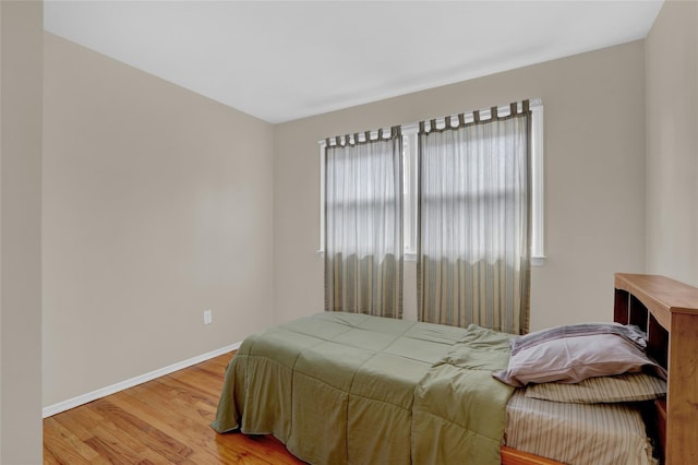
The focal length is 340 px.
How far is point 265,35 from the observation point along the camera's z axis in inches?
87.4

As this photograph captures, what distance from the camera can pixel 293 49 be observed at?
94.1 inches

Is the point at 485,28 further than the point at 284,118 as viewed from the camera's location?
No

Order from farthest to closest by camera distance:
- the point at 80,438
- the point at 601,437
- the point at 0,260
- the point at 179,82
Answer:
1. the point at 179,82
2. the point at 80,438
3. the point at 601,437
4. the point at 0,260

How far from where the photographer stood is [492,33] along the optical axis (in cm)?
220

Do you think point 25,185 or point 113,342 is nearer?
point 25,185

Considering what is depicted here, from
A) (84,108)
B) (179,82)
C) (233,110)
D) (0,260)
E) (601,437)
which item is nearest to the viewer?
(0,260)

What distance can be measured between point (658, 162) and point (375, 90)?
2098 mm

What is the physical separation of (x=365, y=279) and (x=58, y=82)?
9.05 ft

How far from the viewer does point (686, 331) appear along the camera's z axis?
0.96m

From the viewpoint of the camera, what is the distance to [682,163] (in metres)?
1.66

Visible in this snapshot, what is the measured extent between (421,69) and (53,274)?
3.01 m

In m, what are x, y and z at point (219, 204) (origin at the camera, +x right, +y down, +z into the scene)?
(-1.29, -0.28, 3.36)

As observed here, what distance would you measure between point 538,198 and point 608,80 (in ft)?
2.94

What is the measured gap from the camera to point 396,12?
1997 mm

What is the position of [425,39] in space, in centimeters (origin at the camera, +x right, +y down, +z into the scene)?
(52, -130, 227)

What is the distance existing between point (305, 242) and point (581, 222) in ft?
8.28

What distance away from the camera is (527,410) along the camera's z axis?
4.30 ft

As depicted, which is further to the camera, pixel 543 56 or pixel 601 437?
pixel 543 56

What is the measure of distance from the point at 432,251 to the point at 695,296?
186cm

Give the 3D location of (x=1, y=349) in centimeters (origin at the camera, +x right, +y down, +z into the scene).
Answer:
(-73, 25, 71)

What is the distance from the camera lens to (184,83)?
295cm

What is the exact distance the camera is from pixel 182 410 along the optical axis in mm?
2297
